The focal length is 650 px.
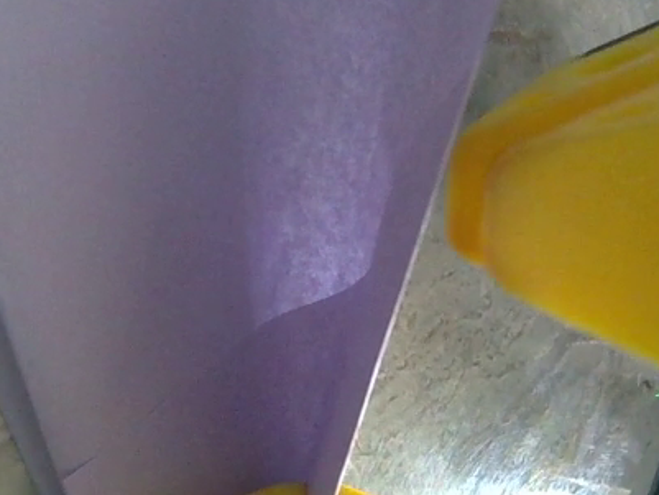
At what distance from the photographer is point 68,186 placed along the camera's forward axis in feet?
0.23

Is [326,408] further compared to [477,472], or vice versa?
[477,472]

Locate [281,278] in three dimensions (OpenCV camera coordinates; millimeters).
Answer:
(-7, 5, 96)

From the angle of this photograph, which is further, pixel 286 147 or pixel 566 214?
pixel 286 147

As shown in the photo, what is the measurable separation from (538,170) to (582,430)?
0.16 metres

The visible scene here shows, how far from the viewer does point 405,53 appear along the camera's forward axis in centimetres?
12.4

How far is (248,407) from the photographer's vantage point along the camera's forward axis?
90 millimetres

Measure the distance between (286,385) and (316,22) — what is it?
0.06m

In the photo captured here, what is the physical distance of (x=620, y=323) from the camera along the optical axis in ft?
0.21

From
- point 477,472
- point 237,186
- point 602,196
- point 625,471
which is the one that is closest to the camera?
point 602,196

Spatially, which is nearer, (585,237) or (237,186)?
(585,237)

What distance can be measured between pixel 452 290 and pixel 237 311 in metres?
0.06

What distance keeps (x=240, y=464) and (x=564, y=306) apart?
4.8cm

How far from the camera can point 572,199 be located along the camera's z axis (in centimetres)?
6.4

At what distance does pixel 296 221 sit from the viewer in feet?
0.32

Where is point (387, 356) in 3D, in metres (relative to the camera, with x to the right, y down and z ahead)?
(0.010, 0.020, 0.119)

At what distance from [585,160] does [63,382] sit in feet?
0.19

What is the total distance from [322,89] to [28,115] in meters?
0.05

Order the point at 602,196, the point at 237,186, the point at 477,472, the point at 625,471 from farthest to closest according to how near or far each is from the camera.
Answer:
the point at 625,471 → the point at 477,472 → the point at 237,186 → the point at 602,196

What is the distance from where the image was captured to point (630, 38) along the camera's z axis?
0.10 m

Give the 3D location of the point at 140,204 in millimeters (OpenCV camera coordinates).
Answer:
(-23, -5, 77)

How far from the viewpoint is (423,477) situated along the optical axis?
0.13 m

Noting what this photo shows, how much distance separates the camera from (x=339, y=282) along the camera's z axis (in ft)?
0.35
